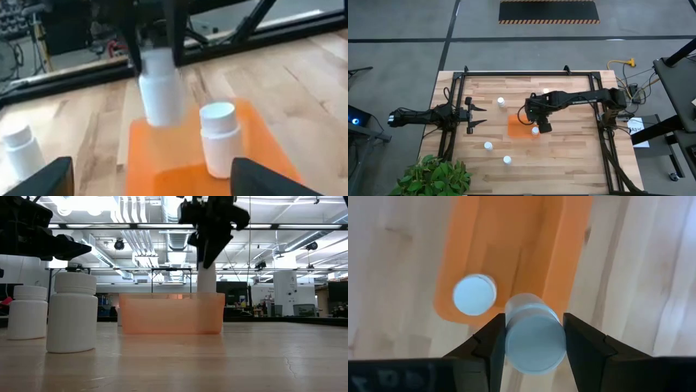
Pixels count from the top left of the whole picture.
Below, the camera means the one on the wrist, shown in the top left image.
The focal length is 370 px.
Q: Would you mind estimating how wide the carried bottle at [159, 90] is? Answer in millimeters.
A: 39 mm
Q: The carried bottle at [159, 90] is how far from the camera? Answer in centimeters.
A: 35.8 cm
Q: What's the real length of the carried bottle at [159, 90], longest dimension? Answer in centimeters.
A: 7.7 cm
